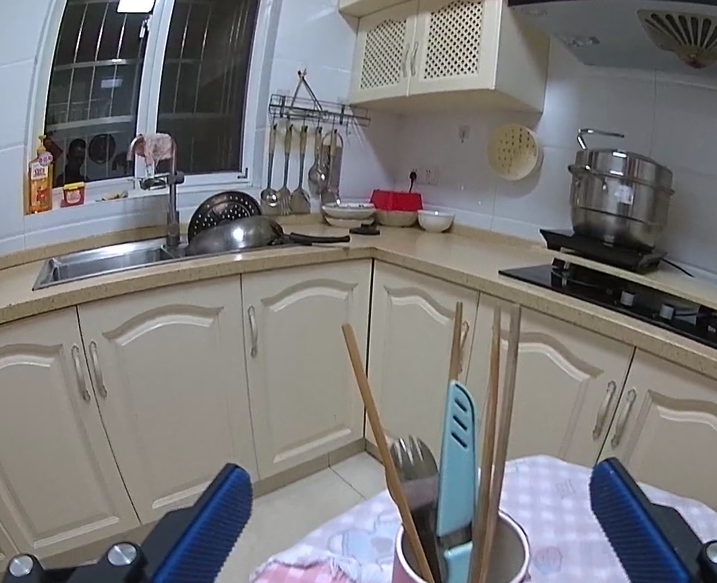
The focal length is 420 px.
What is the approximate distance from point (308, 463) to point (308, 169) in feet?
3.807

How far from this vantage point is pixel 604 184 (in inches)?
34.26

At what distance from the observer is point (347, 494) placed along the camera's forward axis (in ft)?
4.190

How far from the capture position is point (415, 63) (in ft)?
4.546

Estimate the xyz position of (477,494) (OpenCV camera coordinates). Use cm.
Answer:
(7.5, 13.0, 23.7)

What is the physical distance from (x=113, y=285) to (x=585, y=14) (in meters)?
1.326

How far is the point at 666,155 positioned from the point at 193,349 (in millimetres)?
1500

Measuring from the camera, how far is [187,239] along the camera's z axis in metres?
1.352

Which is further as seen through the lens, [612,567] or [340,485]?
[340,485]

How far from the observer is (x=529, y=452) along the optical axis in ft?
2.985

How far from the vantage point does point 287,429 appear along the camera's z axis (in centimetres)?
125.2

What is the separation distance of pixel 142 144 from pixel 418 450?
122.8cm

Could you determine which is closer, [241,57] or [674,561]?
[674,561]

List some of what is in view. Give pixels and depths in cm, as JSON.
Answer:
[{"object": "metal fork", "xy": [414, 471], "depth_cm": 23.2}, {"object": "steel pot", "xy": [622, 194], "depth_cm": 84.6}, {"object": "black hob", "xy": [652, 302], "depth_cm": 74.5}, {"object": "light blue sheathed knife", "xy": [458, 457], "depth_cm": 23.7}, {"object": "sink", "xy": [106, 262], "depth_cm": 103.9}, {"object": "white fringed towel", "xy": [558, 505], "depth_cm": 35.2}]

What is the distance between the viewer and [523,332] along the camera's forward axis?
2.953 ft

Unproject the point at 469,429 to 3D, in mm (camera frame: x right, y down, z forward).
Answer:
(68, 86, 243)

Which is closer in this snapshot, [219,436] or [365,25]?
[219,436]

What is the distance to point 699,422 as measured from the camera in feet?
1.860
